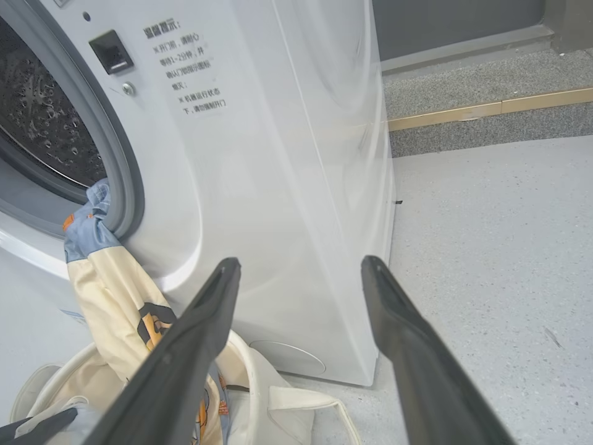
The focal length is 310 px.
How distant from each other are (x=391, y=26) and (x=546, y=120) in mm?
509

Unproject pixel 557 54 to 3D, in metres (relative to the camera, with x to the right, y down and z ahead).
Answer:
(0.706, -0.457, 0.784)

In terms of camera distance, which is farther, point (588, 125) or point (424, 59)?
point (424, 59)

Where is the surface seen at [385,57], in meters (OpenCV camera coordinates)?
(0.282, -0.528, 0.961)

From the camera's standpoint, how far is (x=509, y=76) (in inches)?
30.22

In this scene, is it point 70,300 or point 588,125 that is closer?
point 70,300

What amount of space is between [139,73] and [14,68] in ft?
1.49

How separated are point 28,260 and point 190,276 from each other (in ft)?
1.01

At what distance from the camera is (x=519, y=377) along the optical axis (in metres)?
0.40

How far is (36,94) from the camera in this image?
1.600 feet

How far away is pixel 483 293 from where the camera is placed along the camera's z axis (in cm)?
49.9

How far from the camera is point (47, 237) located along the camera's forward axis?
0.42 m

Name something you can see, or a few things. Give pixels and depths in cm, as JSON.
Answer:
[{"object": "raised kerb", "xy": [525, 98], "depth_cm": 68.7}, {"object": "clothes", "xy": [112, 290], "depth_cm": 34.6}]

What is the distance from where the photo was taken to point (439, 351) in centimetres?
6.9

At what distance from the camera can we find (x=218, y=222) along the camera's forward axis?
249mm

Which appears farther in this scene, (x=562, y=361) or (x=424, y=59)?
(x=424, y=59)

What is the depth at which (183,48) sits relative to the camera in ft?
0.52

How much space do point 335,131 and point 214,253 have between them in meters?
0.15
